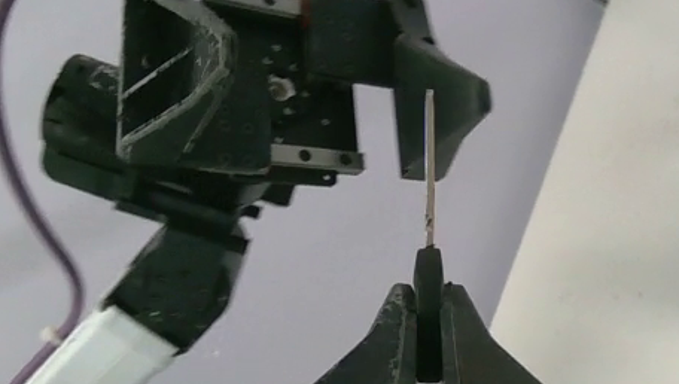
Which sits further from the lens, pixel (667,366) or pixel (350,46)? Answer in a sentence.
The more distant is pixel (667,366).

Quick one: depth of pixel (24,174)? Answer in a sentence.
I'd say 80 cm.

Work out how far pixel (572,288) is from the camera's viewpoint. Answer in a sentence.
Pixel (572,288) sits about 65 cm away.

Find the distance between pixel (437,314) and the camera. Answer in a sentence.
Pixel (437,314) sits about 12 cm away.

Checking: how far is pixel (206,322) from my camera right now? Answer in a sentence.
Pixel (206,322) sits about 38 cm away.

